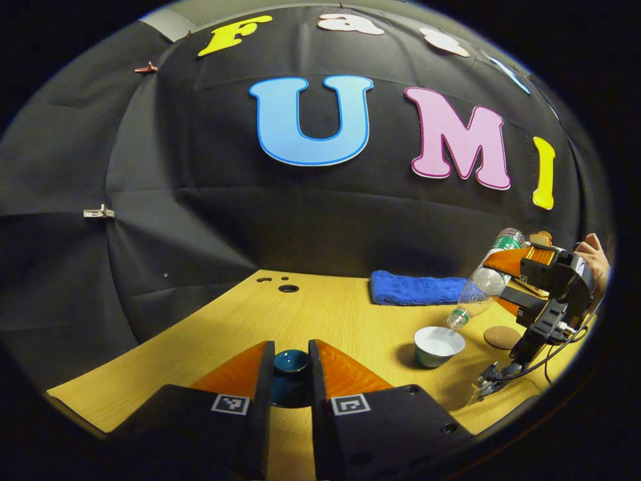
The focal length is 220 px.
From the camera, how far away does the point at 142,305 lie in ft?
1.561

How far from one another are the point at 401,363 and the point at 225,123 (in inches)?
28.72

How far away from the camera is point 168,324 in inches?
21.49

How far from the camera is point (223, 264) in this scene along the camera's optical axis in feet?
2.085

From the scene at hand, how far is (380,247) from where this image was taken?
58.0cm

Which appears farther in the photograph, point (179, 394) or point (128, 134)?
point (128, 134)

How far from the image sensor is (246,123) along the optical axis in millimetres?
471

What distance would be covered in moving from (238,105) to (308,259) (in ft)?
1.811

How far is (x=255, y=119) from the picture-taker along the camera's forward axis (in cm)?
46.6

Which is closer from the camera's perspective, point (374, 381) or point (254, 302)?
point (374, 381)

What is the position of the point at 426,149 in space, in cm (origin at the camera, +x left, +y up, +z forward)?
(-28.2, 26.1, 45.5)

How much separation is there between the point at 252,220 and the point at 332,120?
382mm

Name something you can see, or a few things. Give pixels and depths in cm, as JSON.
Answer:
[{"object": "bench", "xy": [233, 328], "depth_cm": 34.1}, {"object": "teacup", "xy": [439, 345], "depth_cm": 24.1}]

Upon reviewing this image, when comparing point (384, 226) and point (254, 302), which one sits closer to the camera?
point (254, 302)

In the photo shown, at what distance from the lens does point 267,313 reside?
1.367ft

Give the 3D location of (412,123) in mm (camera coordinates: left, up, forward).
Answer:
(-251, 338, 439)

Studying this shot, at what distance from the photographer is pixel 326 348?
0.409 ft

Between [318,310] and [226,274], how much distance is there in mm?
370
